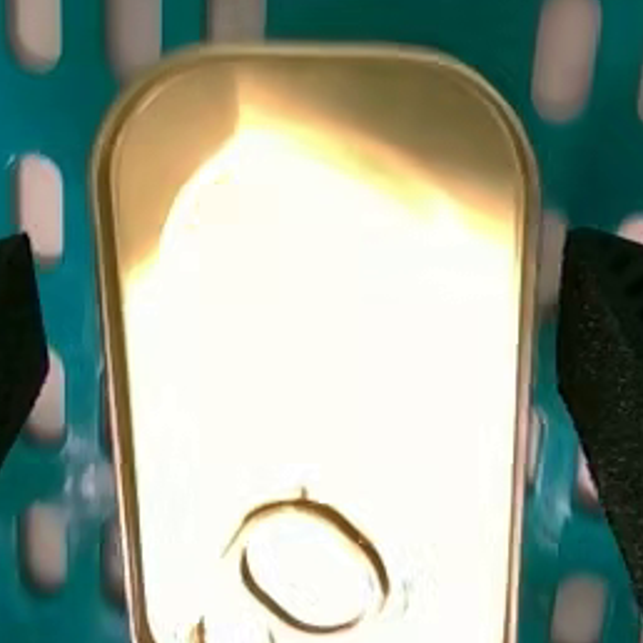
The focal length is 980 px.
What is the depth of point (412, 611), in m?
0.142
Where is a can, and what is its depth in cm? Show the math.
Position in the image: (312, 390)
Opposite edges: (105, 396), (529, 396)
Span in pixels = 529 - 105 = 424 px
Actual span: about 6.0 cm
Distance = focal length * actual span / span in pixels = 980 * 6.0 / 424 = 13.9 cm
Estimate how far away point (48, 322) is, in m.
0.191
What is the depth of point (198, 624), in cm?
14.7
